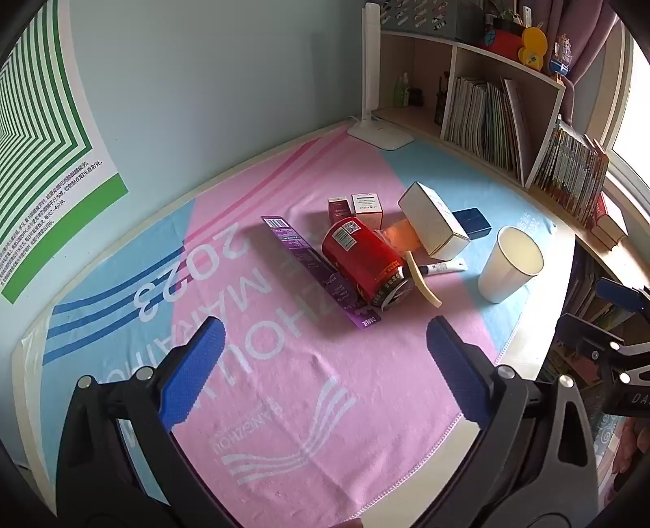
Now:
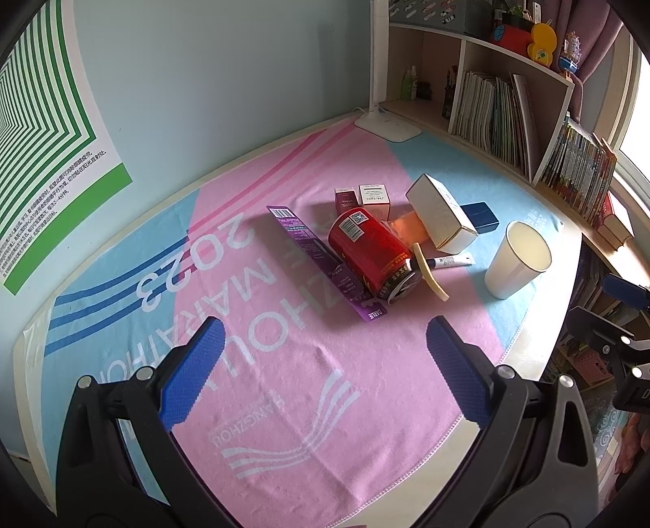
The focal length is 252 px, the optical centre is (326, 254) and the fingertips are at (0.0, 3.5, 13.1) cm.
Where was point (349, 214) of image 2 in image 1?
[342, 223]
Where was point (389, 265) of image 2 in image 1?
[382, 273]
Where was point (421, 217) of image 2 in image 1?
[413, 224]
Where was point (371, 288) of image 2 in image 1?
[365, 296]
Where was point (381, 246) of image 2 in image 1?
[374, 254]
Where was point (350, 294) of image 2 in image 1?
[344, 302]
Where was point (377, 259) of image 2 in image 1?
[371, 267]
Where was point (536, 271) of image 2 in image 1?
[529, 275]
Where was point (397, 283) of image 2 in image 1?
[390, 291]
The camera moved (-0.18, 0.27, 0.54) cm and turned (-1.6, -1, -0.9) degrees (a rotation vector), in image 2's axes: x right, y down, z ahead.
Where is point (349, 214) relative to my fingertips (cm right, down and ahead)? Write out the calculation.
Same point in image 1: (342, 223)
Lens distortion: small
With the camera's turn undone = (342, 223) rotated by (1.6, 1, 0.9) degrees = (347, 216)
Disparity in x = 347 - 349 = -2 px, too small to triangulate
Depth: about 29.4 cm
Right of the camera = (x - centre x) * depth / focal length = (349 - 326) * 29.4 / 252 = 2.7 cm
Down from the camera = (y - centre y) * depth / focal length = (214 - 254) * 29.4 / 252 = -4.7 cm
Offset = (right, down, depth) - fingertips = (2.7, -4.7, 29.4) - (0.0, 3.5, 13.1) = (2.7, -8.2, 16.3) cm
Between the fingers? no
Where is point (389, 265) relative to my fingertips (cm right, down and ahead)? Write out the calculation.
Same point in image 1: (382, 273)
Lens distortion: small
With the camera's turn undone = (382, 273) rotated by (1.6, 1, 0.9) degrees = (386, 267)
Disparity in x = 386 - 389 = -3 px, too small to triangulate
Depth: about 25.2 cm
Right of the camera: about 6.5 cm
Down from the camera: about 1.1 cm
Offset = (right, down, depth) - fingertips = (6.5, 1.1, 25.2) - (0.0, 3.5, 13.1) = (6.5, -2.4, 12.1) cm
Between the fingers? no
